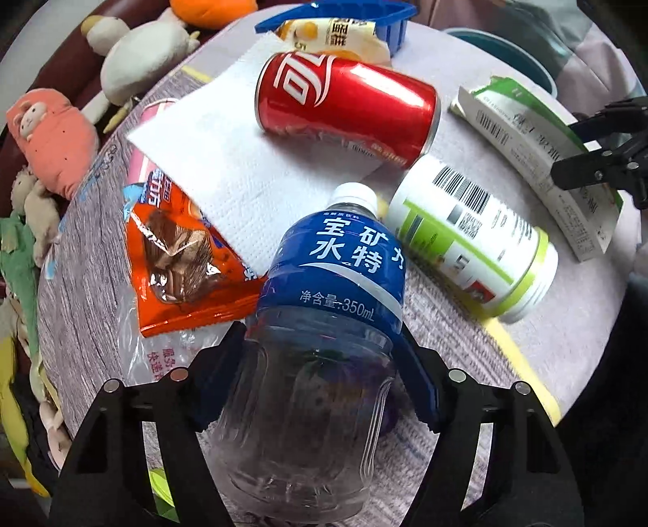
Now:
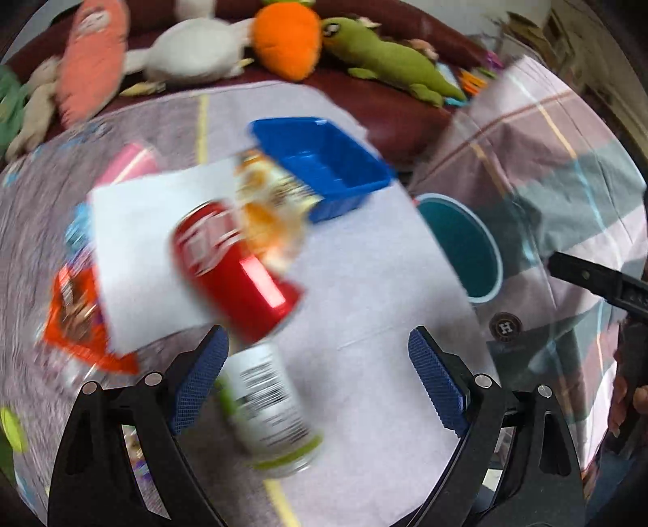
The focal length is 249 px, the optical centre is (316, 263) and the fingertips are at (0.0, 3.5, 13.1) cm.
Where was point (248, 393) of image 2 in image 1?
[455, 203]
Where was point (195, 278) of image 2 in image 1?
[312, 115]
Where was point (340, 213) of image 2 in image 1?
[392, 52]
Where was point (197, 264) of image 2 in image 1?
[312, 91]
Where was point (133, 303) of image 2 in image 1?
[248, 200]
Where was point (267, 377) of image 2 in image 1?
[458, 179]
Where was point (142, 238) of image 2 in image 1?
[219, 135]
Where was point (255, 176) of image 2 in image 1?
[302, 30]
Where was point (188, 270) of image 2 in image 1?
[302, 109]
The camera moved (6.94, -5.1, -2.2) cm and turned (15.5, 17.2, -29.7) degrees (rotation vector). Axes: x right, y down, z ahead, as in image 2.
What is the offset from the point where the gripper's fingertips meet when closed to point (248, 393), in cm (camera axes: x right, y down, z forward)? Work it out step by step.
Match in image 1: (455, 203)
Lens distortion: too large to triangulate
Depth ≈ 13.0 cm
Right of the camera ≈ -4.0 cm
Down from the camera ≈ 7.7 cm
Offset = (right, down, depth) - fingertips = (-4.0, 7.7, 13.0) - (0.0, 3.5, 13.1) = (-4.0, 4.2, -0.1) cm
If I closed now, would that point be between the fingertips? no
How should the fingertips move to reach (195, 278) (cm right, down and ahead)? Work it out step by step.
Match in image 1: (312, 115)
Lens distortion: too large to triangulate
Depth ≈ 14.4 cm
Right of the camera ≈ -7.7 cm
Down from the camera ≈ 0.9 cm
Offset = (right, down, depth) - fingertips = (-7.7, 0.9, 14.4) - (0.0, 3.5, 13.1) = (-7.7, -2.6, 1.3) cm
If I closed now, would that point be between the fingertips? no
